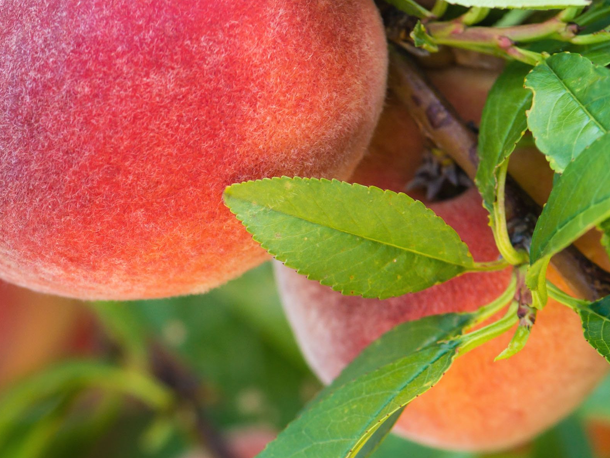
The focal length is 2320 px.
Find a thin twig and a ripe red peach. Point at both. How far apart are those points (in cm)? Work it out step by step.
Thin twig: at (465, 160), depth: about 34.5 cm
Ripe red peach: at (133, 74), depth: about 32.2 cm
Difference in the image plane: about 5.3 cm
Depth difference = 34.5 - 32.2 = 2.3 cm
Straight-line distance = sqrt(difference in the image plane^2 + depth difference^2) = sqrt(5.3^2 + 2.3^2) = 5.8 cm
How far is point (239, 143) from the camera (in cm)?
32.5
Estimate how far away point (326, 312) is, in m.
0.364
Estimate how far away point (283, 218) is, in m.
0.319
